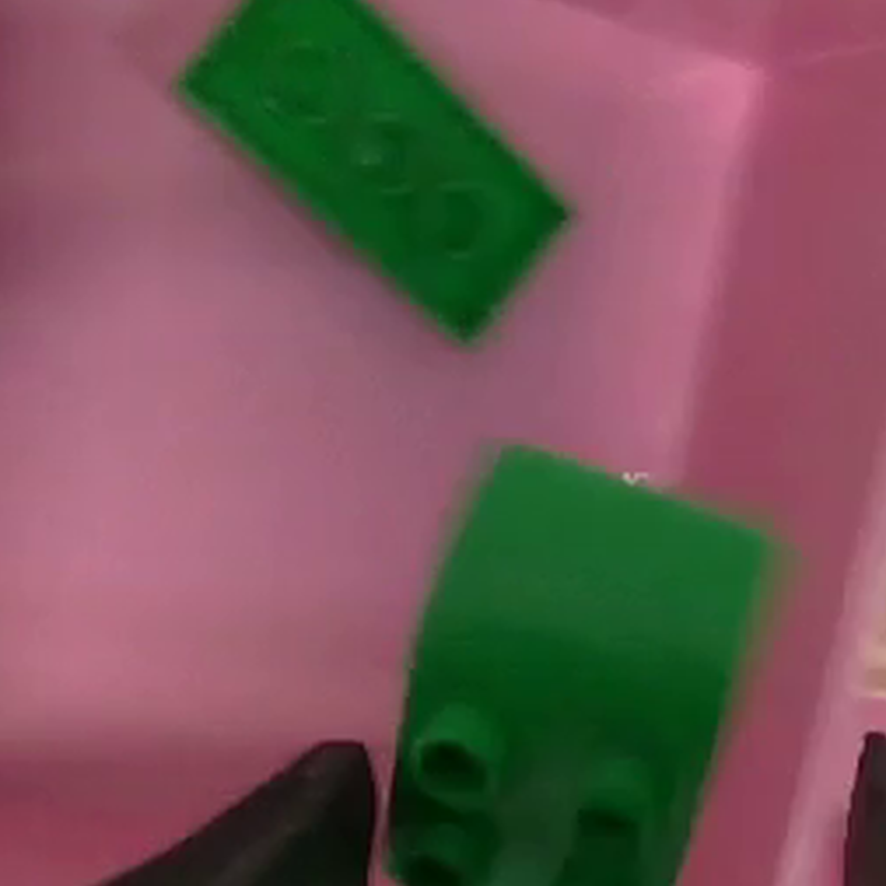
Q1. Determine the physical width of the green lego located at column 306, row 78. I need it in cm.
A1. Around 3.1 centimeters

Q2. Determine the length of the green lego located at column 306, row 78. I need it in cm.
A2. Around 6.2 centimeters

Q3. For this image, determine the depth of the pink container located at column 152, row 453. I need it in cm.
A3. Around 23.7 centimeters

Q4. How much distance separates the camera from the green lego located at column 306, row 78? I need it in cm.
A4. Around 22.2 centimeters

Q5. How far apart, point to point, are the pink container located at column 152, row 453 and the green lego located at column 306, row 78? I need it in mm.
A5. Around 68 millimeters

